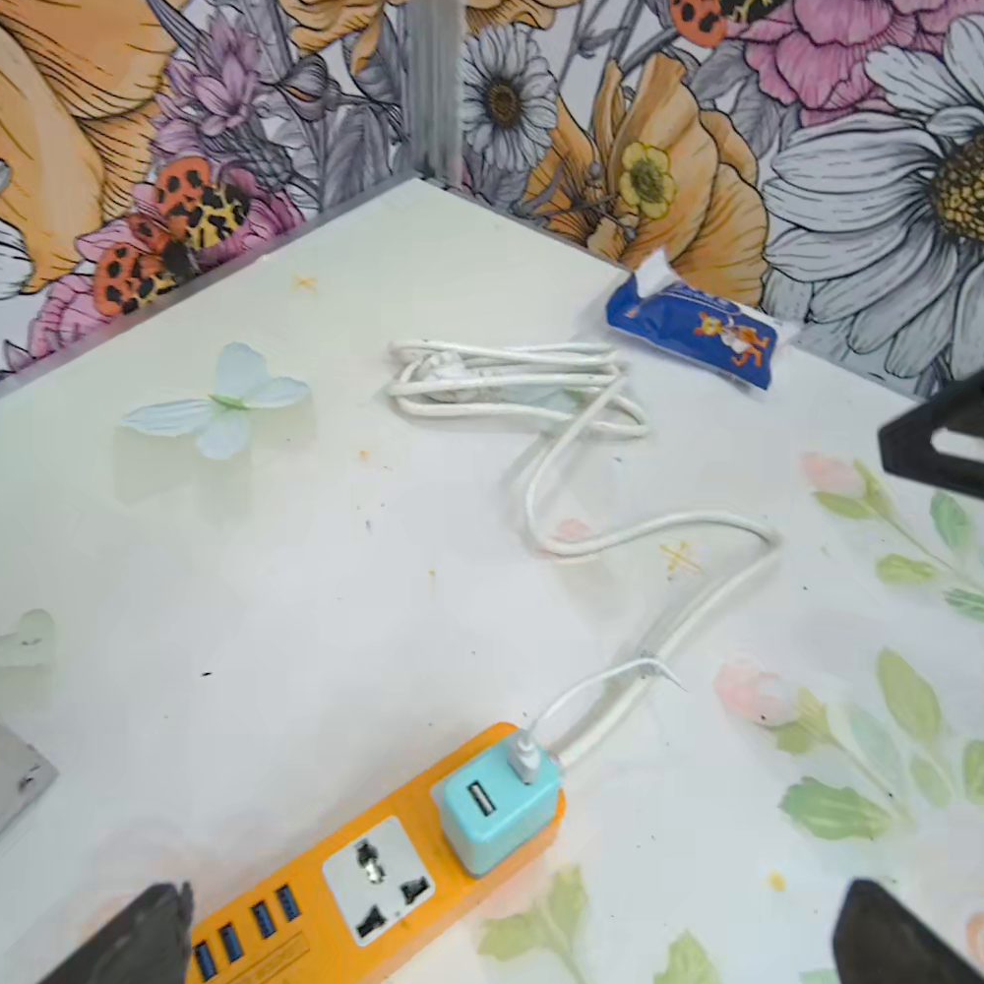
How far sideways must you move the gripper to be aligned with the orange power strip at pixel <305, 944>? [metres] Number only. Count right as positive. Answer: -0.078
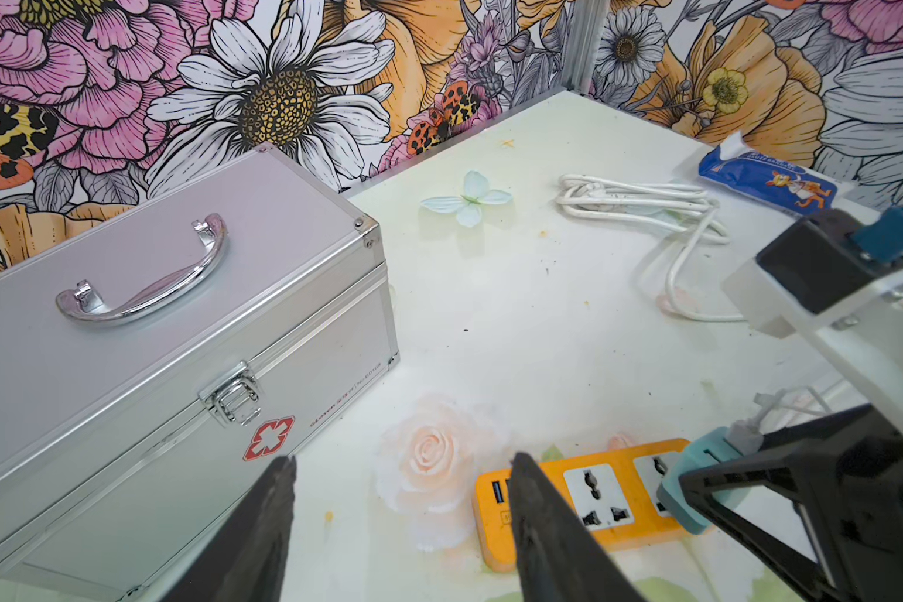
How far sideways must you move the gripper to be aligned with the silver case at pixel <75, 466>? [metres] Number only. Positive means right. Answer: -0.158
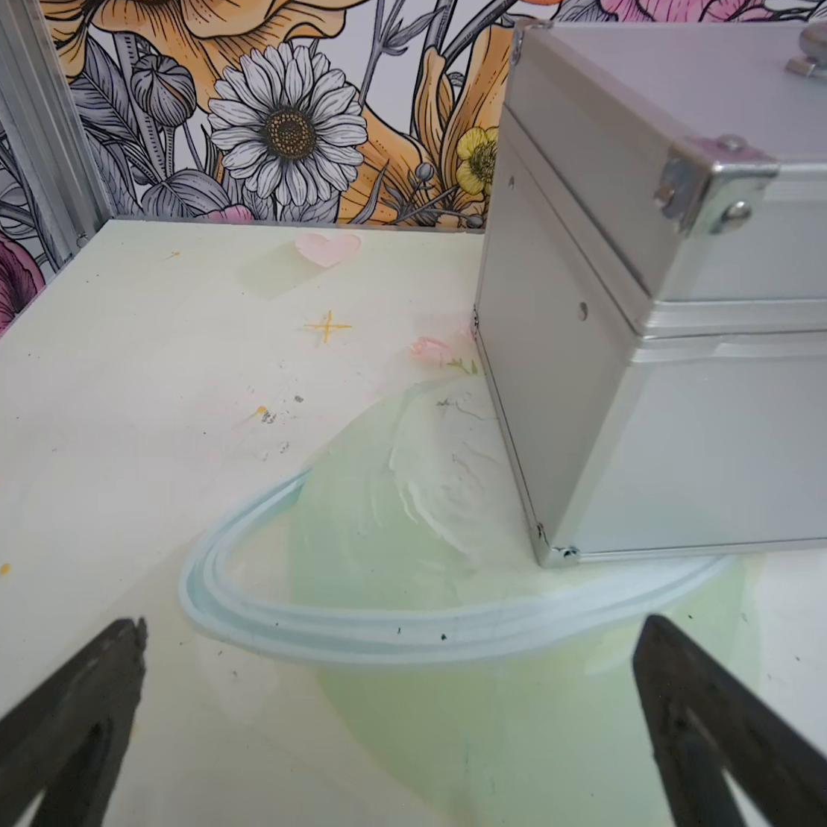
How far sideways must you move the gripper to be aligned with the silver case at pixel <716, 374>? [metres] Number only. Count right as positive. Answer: +0.088
